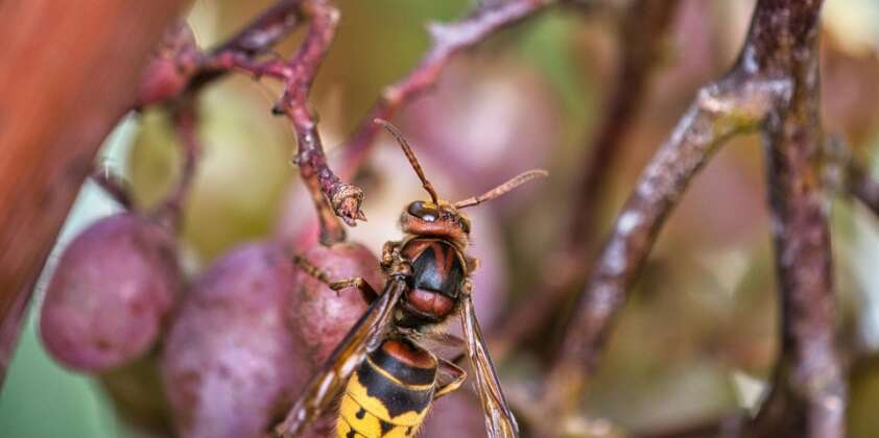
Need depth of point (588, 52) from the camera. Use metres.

Looks like 0.192 m.

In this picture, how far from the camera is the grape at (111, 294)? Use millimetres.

Depth: 152 mm.

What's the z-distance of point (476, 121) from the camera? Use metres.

Point (476, 121) sits about 0.192 m away.

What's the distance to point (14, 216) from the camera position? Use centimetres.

10.6 cm or so.

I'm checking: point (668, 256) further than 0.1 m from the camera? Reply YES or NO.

YES

